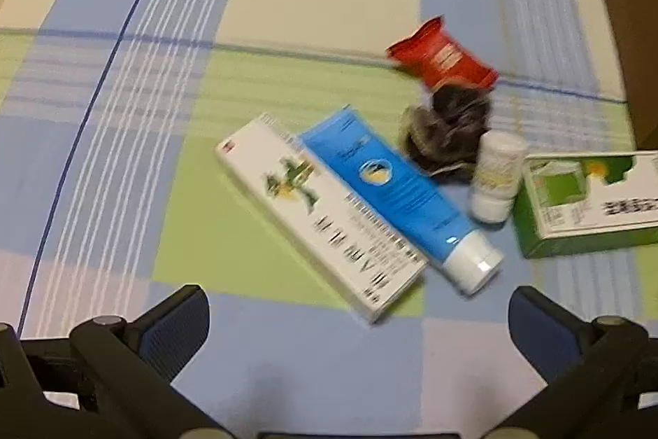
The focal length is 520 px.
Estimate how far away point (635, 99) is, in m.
0.36
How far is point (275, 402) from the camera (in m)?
0.24
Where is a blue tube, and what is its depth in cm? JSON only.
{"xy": [401, 194], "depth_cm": 29.6}
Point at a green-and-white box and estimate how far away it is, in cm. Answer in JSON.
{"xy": [600, 202], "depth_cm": 28.8}
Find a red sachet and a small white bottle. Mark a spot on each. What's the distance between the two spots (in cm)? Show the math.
Red sachet: pixel (443, 58), depth: about 34.1 cm
Small white bottle: pixel (498, 178), depth: about 28.2 cm
Gap across the image: about 8.2 cm
Depth gap = 34.1 - 28.2 = 5.9 cm
Distance = sqrt(gap across the image^2 + depth gap^2) = sqrt(8.2^2 + 5.9^2) = 10.1 cm
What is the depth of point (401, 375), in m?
0.26
